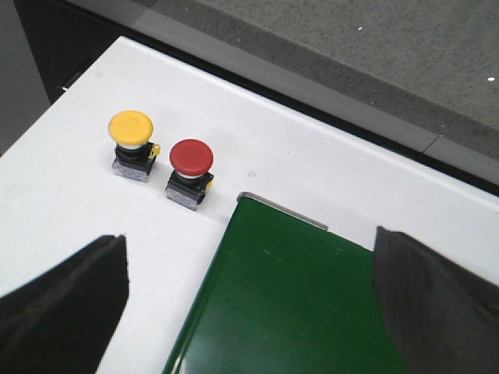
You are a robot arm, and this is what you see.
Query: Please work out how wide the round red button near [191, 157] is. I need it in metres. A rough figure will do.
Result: 0.04
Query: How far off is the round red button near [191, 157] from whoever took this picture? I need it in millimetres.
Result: 330
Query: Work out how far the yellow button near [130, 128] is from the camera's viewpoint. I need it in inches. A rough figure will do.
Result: 13
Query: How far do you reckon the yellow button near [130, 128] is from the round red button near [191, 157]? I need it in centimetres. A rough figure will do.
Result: 6
